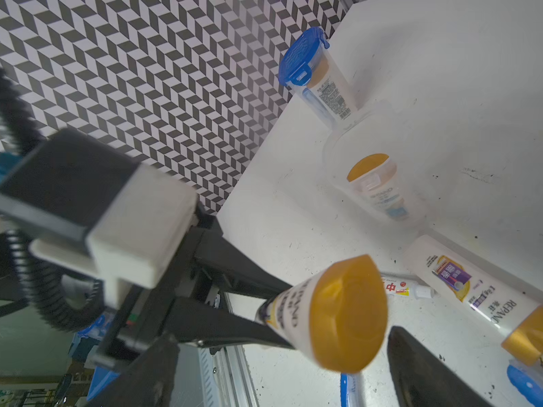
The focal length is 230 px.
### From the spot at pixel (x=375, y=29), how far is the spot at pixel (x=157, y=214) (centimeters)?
62.1

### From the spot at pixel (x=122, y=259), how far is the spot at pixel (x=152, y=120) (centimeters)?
62.1

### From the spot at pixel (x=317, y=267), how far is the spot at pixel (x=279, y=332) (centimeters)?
23.8

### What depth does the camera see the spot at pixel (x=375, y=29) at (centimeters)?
51.1

